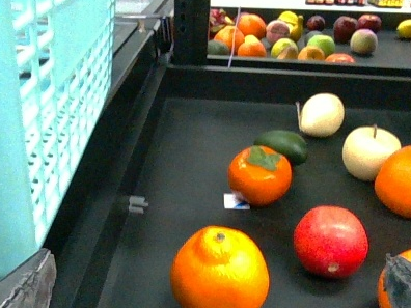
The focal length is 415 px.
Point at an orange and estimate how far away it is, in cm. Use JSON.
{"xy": [220, 275], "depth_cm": 39.4}
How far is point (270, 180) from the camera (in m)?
0.591
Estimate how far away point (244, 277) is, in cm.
39.6
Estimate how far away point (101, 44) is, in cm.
48.3
